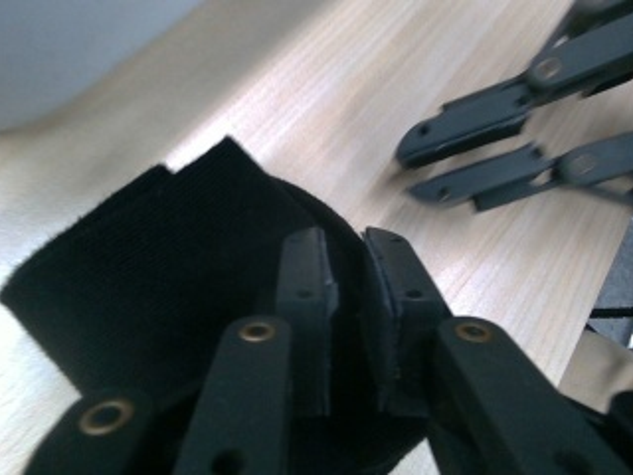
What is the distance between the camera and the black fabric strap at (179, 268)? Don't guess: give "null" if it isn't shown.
0.088 m
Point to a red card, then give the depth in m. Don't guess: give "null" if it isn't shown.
null
